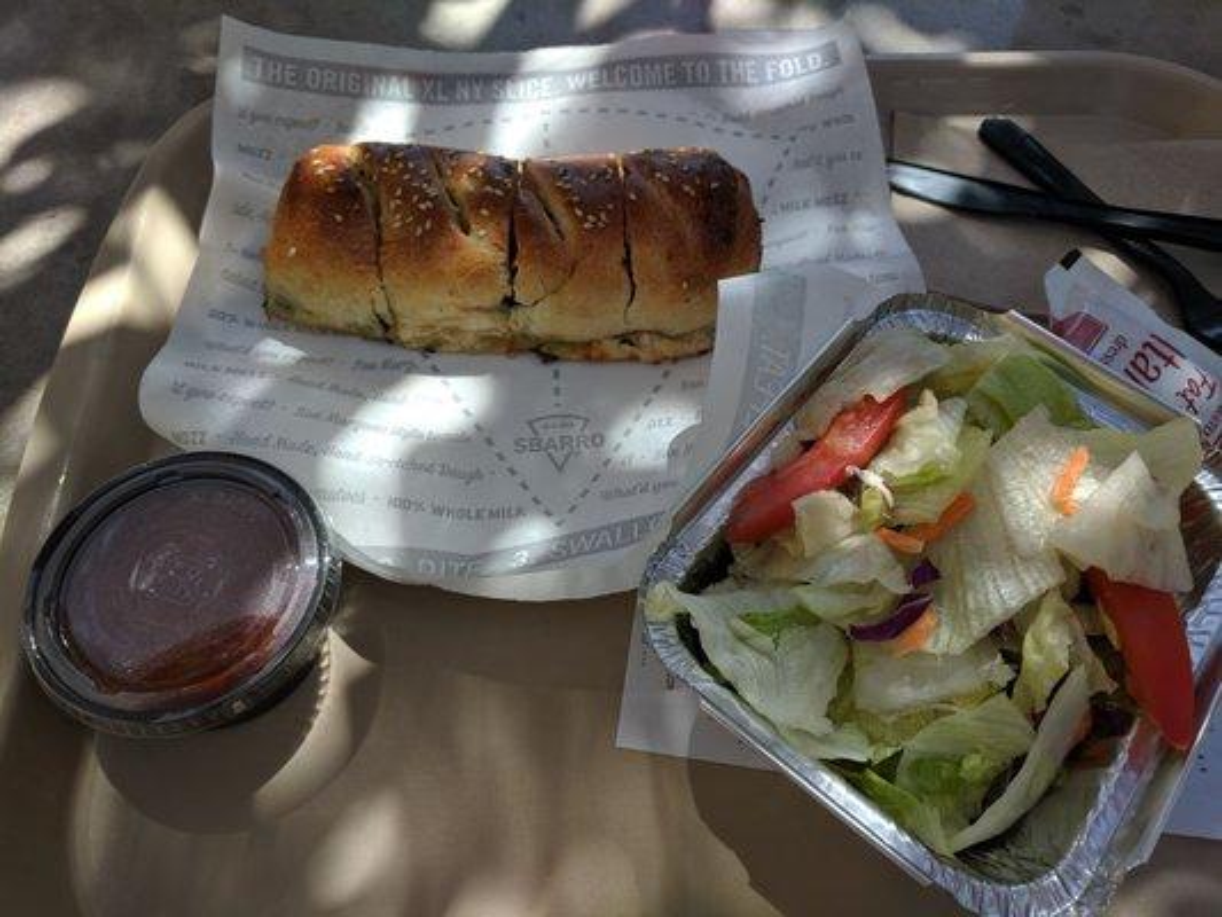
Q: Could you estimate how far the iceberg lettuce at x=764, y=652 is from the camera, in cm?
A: The iceberg lettuce at x=764, y=652 sits about 54.0 centimetres away.
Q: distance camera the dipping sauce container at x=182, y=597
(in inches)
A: Around 22.6 inches.
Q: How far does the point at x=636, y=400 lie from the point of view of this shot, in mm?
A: Roughly 658 millimetres from the viewpoint.
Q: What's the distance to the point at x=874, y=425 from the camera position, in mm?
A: Approximately 567 millimetres.
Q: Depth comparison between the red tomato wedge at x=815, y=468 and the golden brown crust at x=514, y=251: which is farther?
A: Farther: the golden brown crust
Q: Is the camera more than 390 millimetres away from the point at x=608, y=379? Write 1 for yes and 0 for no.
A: 1
